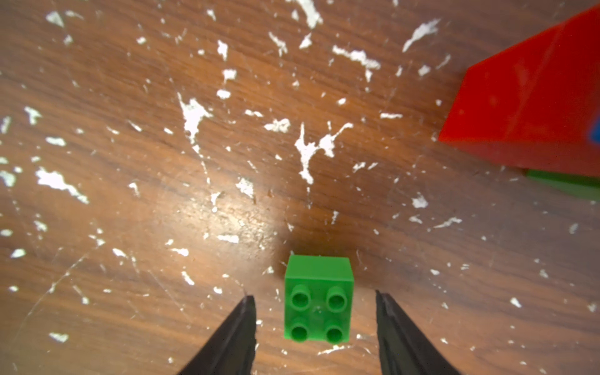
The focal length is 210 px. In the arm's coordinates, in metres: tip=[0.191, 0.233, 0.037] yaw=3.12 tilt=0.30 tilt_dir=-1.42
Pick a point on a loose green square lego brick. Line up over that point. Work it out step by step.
Loose green square lego brick: at (318, 299)
Going straight down, the gripper lands at: (311, 308)
Offset right in the picture ≈ 0.003 m
Offset up in the picture ≈ 0.004 m
Picture right, in the arm's axes = (cos(yaw), sin(yaw)) = (cos(3.12), sin(3.12)) = (-1.000, 0.022)
Picture up, in the arm's axes = (-sin(yaw), cos(yaw)) = (-0.022, -1.000)
Move = offset right · picture right + offset up · picture up = 0.003 · (-1.000, 0.022) + 0.004 · (-0.022, -1.000) = (-0.003, -0.004) m
New position = tip + move = (0.191, 0.233) + (-0.003, -0.004) = (0.188, 0.229) m
Length of the move = √((-0.003)² + (-0.004)²) = 0.005 m
Already lined up (within 0.02 m)? 0.005 < 0.02, so yes
